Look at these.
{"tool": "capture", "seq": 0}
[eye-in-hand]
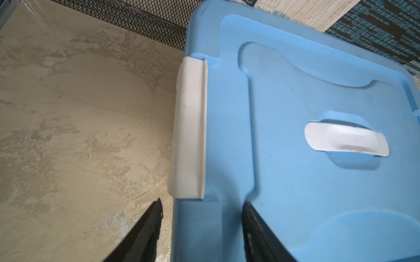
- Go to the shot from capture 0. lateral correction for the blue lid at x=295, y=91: Right.
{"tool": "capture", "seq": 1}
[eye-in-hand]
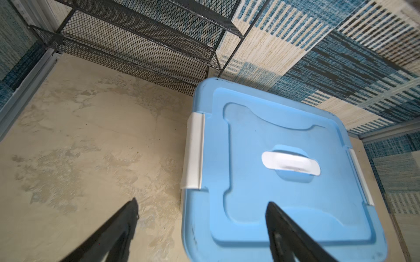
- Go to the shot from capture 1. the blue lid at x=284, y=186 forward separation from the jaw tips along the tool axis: 90 millimetres.
